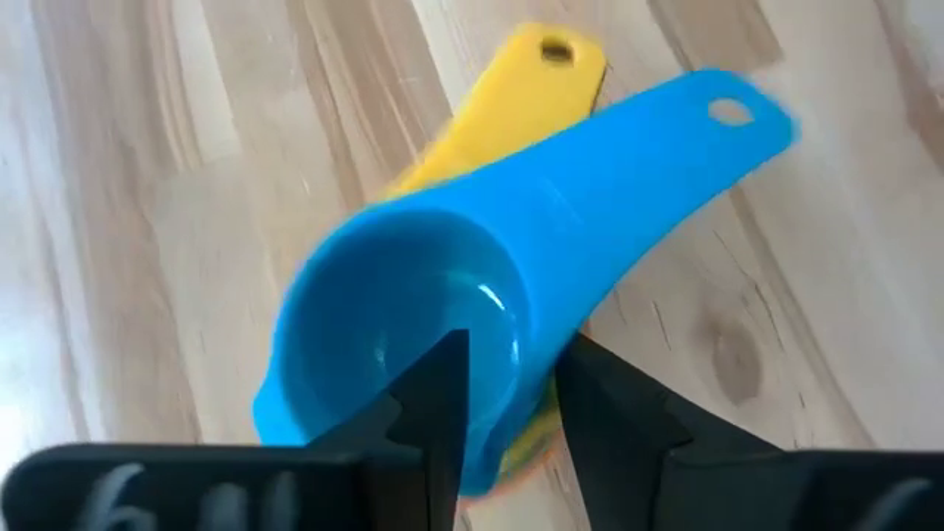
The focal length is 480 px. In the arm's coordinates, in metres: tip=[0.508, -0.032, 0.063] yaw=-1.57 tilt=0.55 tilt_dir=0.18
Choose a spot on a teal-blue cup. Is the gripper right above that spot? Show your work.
Teal-blue cup: pixel (441, 295)
Going straight down, the gripper lands at: (519, 352)
Offset right in the picture ≈ -0.018 m
Offset up in the picture ≈ 0.013 m
Picture right, in the arm's axes = (cos(yaw), sin(yaw)) = (cos(-1.57), sin(-1.57)) = (0.001, -1.000)
Picture up, in the arm's axes = (-sin(yaw), cos(yaw)) = (1.000, 0.001)
Move = offset right · picture right + offset up · picture up = -0.018 · (0.001, -1.000) + 0.013 · (1.000, 0.001) = (0.013, 0.018) m
New position = tip + move = (0.508, -0.032) + (0.013, 0.018) = (0.521, -0.014) m
Length of the move = √(0.013² + 0.018²) = 0.022 m
Lined up (within 0.02 m)? 0.022 ≥ 0.02, so no
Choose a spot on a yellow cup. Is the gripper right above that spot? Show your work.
Yellow cup: pixel (502, 102)
Going straight down, the gripper lands at: (519, 352)
Offset right in the picture ≈ -0.003 m
Offset up in the picture ≈ 0.065 m
Picture right, in the arm's axes = (cos(yaw), sin(yaw)) = (cos(-1.57), sin(-1.57)) = (0.001, -1.000)
Picture up, in the arm's axes = (-sin(yaw), cos(yaw)) = (1.000, 0.001)
Move = offset right · picture right + offset up · picture up = -0.003 · (0.001, -1.000) + 0.065 · (1.000, 0.001) = (0.065, 0.003) m
New position = tip + move = (0.508, -0.032) + (0.065, 0.003) = (0.573, -0.029) m
Length of the move = √(0.065² + 0.003²) = 0.065 m
Lined up (within 0.02 m)? 0.065 ≥ 0.02, so no
